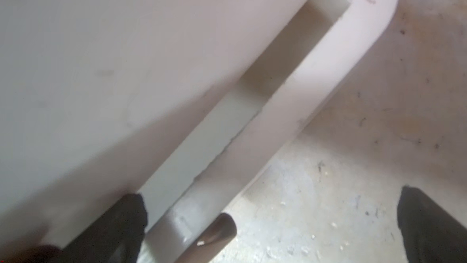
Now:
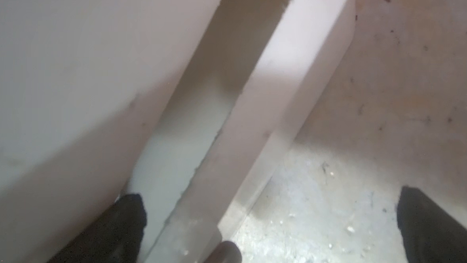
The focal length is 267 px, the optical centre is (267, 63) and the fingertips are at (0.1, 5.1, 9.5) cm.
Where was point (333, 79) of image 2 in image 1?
[342, 90]
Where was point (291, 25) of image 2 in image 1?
[335, 38]
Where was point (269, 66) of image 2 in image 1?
[311, 68]
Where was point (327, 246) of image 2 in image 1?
[310, 236]
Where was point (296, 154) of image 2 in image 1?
[296, 150]
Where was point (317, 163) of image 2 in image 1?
[314, 161]
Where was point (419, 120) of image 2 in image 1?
[411, 141]
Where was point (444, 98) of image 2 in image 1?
[435, 127]
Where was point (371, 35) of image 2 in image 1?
[382, 59]
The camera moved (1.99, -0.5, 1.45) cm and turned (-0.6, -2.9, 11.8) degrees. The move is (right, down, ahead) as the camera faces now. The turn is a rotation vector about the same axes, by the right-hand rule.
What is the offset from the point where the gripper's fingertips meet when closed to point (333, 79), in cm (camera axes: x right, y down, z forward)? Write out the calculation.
Same point in image 1: (342, 90)
Lens distortion: small
With the camera's turn undone = (342, 90) rotated by (0.6, 2.9, -11.8) degrees = (360, 70)
Shift in x = 360 - 333 = 27 px
Pixels from centre = 360 - 267 = 93 px
Depth = (focal length · move right - pixels from centre · move ahead) / shift = (267 · 1.99 - 93 · 1.45) / 27 = (531.33 - 134.85) / 27 = 396.48 / 27 = 14.7 cm
Right of the camera = (x - centre x) · depth / focal length = (333 - 267) · 14.7 / 267 = 3.6 cm
Down from the camera = (y - centre y) · depth / focal length = (79 - 63) · 14.7 / 267 = 0.9 cm
Offset = (right, down, depth) - fingertips = (3.6, 0.9, 14.7) - (0.1, 5.1, 9.5) = (3.5, -4.2, 5.2) cm
Between the fingers? no
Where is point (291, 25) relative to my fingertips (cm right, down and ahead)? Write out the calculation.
Same point in image 1: (335, 38)
Lens distortion: small
With the camera's turn undone = (335, 38) rotated by (0.6, 2.9, -11.8) degrees = (343, 20)
Shift in x = 343 - 291 = 52 px
Pixels from centre = 343 - 267 = 76 px
Depth = (focal length · move right - pixels from centre · move ahead) / shift = (267 · 1.99 - 76 · 1.45) / 52 = (531.33 - 110.2) / 52 = 421.13 / 52 = 8.1 cm
Right of the camera = (x - centre x) · depth / focal length = (291 - 267) · 8.1 / 267 = 0.7 cm
Down from the camera = (y - centre y) · depth / focal length = (25 - 63) · 8.1 / 267 = -1.2 cm
Offset = (right, down, depth) - fingertips = (0.7, -1.2, 8.1) - (0.1, 5.1, 9.5) = (0.6, -6.3, -1.4) cm
Between the fingers? no
